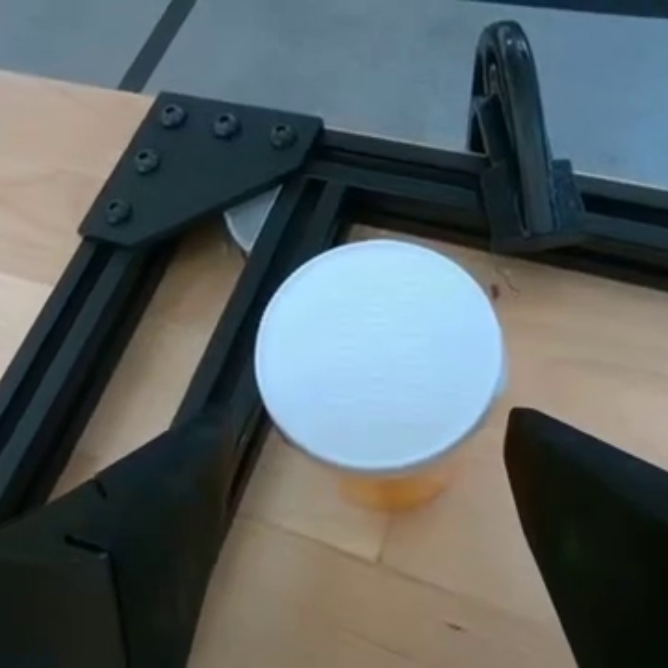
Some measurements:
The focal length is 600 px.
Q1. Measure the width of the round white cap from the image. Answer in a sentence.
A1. That'd be about 1.8 inches.

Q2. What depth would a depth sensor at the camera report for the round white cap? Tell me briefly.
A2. About 4.3 inches.

